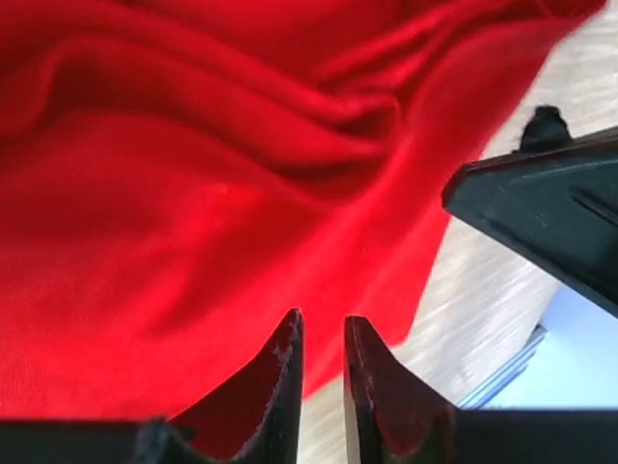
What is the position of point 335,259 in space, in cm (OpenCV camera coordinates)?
(1.0, 1.0, 22.1)

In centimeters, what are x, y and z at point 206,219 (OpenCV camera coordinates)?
(-2.9, -0.3, 16.5)

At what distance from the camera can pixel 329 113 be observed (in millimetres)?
165

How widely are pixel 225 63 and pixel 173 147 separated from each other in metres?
0.023

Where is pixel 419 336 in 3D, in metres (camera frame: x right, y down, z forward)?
(0.078, 0.074, 0.404)

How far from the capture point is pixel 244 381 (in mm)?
95

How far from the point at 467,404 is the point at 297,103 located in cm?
57.9

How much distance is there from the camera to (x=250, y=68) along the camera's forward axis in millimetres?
140

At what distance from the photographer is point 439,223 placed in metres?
0.270

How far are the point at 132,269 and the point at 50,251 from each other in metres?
0.024

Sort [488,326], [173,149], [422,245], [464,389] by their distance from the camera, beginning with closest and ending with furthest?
1. [173,149]
2. [422,245]
3. [488,326]
4. [464,389]

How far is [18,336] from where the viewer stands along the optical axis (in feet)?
0.465

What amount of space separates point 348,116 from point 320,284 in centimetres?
8.1

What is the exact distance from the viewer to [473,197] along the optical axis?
172 millimetres

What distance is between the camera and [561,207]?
0.169 metres

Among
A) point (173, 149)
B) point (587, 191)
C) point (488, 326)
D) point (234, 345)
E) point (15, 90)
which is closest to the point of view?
point (15, 90)

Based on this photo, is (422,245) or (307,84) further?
(422,245)

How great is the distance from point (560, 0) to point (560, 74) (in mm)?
151

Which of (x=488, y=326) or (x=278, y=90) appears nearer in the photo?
(x=278, y=90)

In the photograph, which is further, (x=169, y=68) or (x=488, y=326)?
(x=488, y=326)

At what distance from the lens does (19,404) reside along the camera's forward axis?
0.503ft

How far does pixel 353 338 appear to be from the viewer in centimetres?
11.7

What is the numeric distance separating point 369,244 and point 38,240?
0.426 ft
